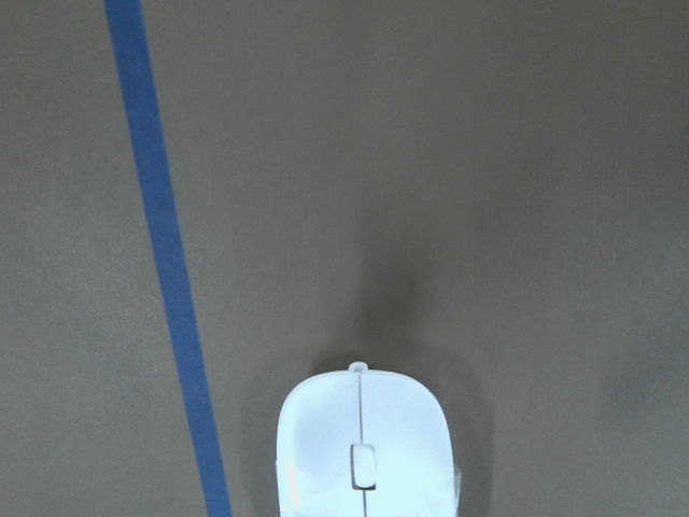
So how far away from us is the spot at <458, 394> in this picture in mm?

174 mm.

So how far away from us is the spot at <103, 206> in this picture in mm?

158 mm.

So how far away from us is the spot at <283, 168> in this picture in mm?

149 mm.

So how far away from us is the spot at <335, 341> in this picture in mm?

170 mm.

